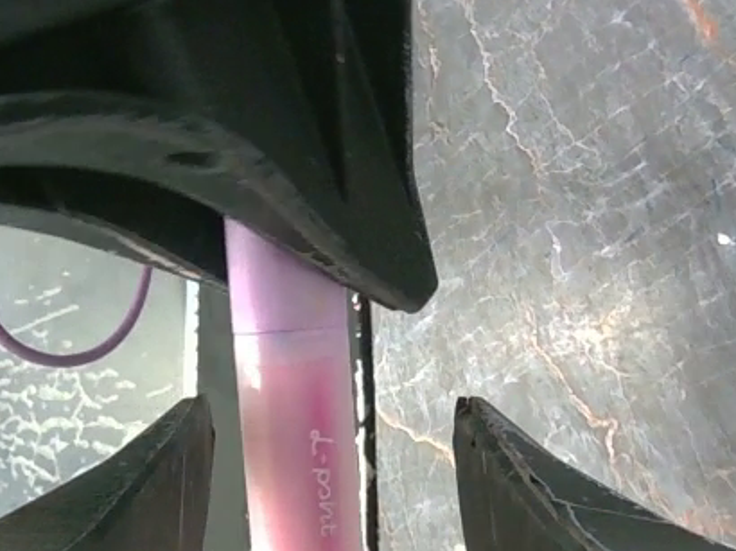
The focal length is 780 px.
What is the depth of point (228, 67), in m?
0.107
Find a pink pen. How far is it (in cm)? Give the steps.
Position in the image: (289, 300)
Opposite edges: (246, 478), (357, 469)
Span in pixels = sqrt((357 - 246)^2 + (478 - 469)^2) = 111 px
True span ≈ 2.1 cm
Depth = focal length * true span / span in pixels = 780 * 2.1 / 111 = 14.8 cm
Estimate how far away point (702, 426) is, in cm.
27.6
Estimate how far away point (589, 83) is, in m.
0.327
